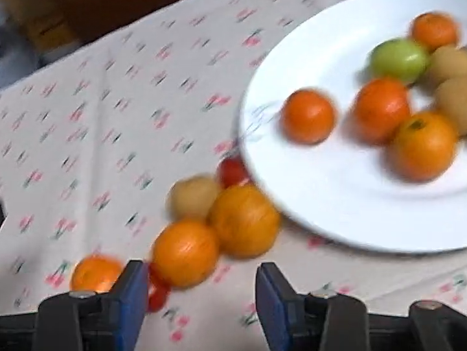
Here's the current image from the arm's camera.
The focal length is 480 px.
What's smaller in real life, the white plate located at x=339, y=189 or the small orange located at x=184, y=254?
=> The small orange
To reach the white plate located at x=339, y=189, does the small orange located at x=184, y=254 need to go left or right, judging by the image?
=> Right
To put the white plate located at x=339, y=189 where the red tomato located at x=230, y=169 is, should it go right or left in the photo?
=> Left
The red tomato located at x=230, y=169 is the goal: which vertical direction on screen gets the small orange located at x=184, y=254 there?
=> Up
